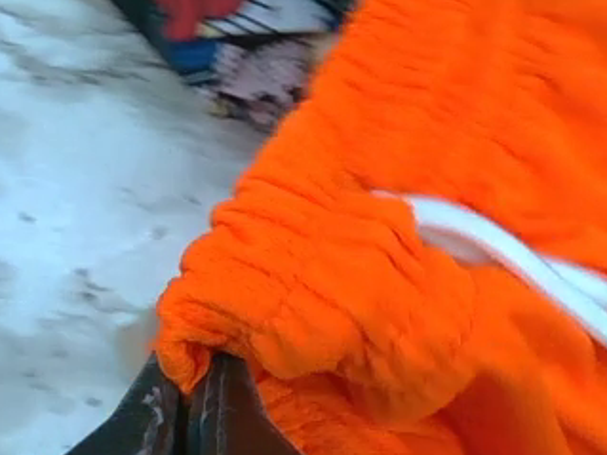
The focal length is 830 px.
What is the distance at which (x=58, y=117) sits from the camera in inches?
13.58

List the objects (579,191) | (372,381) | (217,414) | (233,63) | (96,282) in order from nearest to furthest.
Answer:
(217,414) < (372,381) < (579,191) < (233,63) < (96,282)

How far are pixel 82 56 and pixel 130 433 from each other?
27.9 cm

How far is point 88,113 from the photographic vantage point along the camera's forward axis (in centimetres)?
34.7

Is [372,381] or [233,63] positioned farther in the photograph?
[233,63]

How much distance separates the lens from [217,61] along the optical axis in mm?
295

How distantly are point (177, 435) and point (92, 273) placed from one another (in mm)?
244

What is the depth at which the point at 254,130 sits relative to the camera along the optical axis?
0.35 metres

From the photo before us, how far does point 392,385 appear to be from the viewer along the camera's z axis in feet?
0.48

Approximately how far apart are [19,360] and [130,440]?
0.25 meters

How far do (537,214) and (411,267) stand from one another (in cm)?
4.8

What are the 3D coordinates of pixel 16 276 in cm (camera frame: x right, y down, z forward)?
(-12.0, 2.1, 33.4)

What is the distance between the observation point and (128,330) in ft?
1.10

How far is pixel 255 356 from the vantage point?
13.2 centimetres

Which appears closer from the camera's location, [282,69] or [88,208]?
[282,69]

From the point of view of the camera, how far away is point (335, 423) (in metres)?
0.15

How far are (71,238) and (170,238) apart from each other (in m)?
0.04

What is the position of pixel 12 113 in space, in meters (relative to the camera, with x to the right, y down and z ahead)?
(-0.124, -0.048, 0.343)

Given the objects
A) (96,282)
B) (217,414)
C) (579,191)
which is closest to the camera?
(217,414)

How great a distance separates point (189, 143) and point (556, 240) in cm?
20.1

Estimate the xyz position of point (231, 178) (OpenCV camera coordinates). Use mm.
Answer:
(-32, -21, 350)

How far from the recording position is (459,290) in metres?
0.15

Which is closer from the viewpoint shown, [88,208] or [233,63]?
[233,63]
